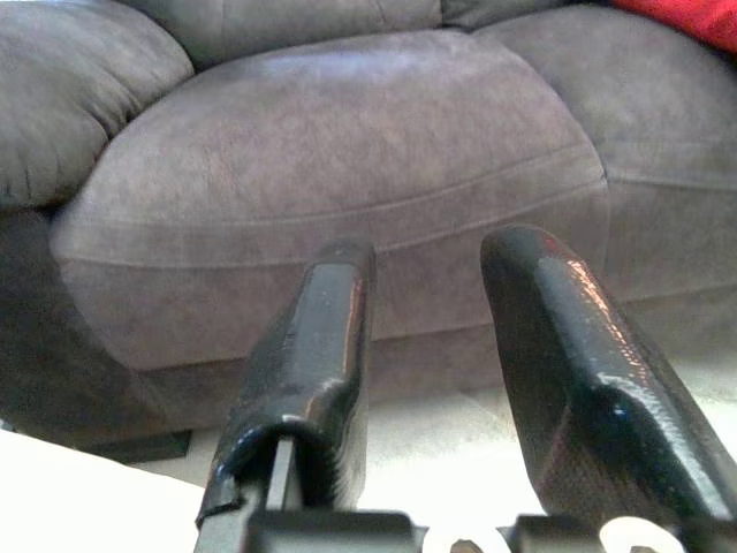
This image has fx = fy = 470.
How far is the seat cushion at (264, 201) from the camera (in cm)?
41.8
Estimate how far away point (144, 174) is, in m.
0.421
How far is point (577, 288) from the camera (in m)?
0.066
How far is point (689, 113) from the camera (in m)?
0.429
